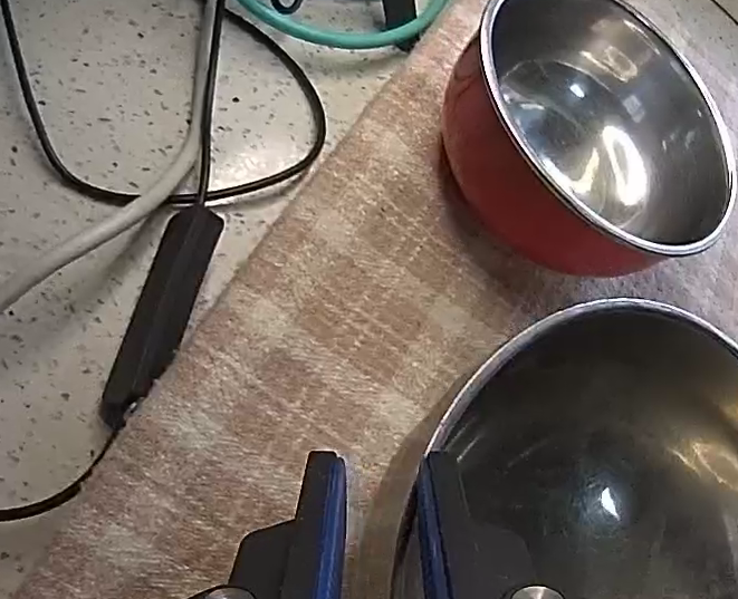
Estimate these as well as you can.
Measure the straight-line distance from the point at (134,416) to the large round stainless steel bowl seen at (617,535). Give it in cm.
13.8
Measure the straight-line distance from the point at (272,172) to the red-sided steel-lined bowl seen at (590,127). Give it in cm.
12.5
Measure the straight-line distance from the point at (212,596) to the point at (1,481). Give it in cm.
14.2
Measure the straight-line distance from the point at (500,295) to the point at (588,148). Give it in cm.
7.1
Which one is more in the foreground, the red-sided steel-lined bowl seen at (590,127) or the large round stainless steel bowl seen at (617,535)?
large round stainless steel bowl
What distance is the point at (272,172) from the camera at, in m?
0.257
